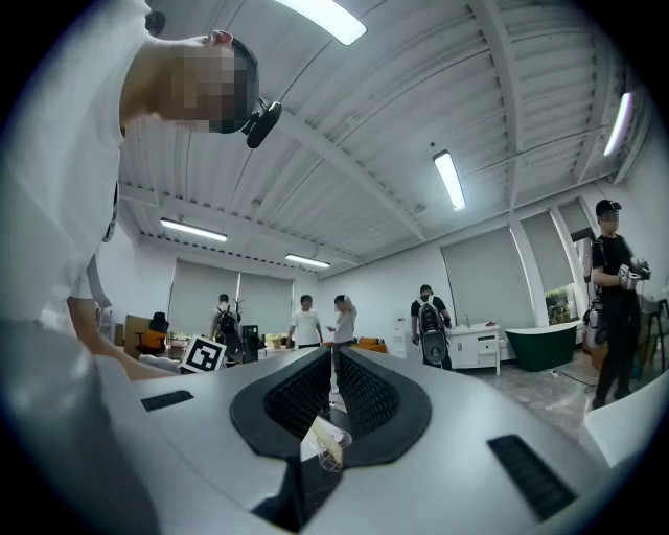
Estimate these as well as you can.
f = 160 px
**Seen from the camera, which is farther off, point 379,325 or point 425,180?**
Point 379,325.

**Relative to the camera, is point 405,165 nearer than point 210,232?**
Yes.

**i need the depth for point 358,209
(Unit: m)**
About 2.49 m.

